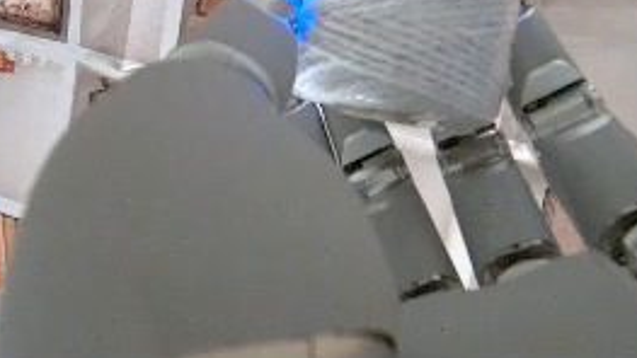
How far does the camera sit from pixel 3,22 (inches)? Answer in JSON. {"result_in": 25.6}
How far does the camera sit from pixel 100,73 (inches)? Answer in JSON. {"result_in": 24.6}
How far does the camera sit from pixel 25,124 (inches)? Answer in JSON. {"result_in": 26.3}
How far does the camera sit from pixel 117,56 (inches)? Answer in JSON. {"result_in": 23.8}
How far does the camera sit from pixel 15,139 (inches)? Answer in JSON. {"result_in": 26.5}
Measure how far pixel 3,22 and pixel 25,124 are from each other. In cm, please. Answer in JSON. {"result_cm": 12.0}
